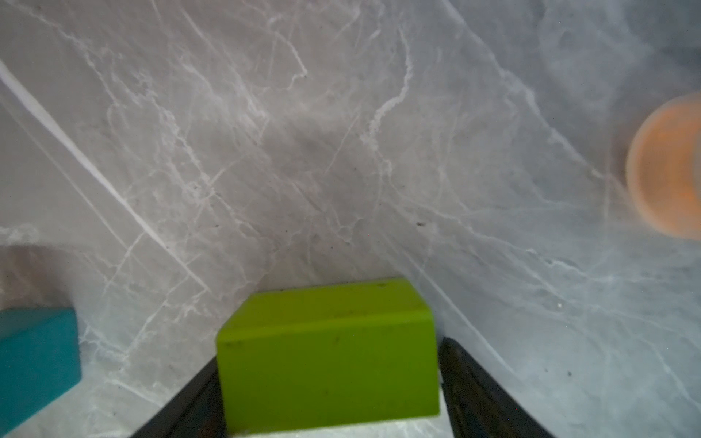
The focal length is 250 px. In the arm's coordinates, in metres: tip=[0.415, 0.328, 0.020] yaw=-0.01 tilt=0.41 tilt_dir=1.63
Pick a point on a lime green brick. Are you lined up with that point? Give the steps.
Lime green brick: at (328, 356)
Going straight down, the gripper lands at: (339, 352)
Gap right in the picture ≈ -0.002 m
Gap up in the picture ≈ 0.015 m
Picture right, in the arm's axes = (cos(yaw), sin(yaw)) = (cos(-0.01), sin(-0.01)) = (1.000, -0.010)
Picture up, in the arm's axes = (-sin(yaw), cos(yaw)) = (0.010, 1.000)
Move = gap right × picture right + gap up × picture up = -0.002 × (1.000, -0.010) + 0.015 × (0.010, 1.000) = (-0.002, 0.015) m
Target = tip + move = (0.415, 0.328) + (-0.002, 0.015) = (0.413, 0.343) m
Distance to move = √((-0.002)² + 0.015²) = 0.015 m
Lined up (within 0.02 m)? 0.015 < 0.02, so yes
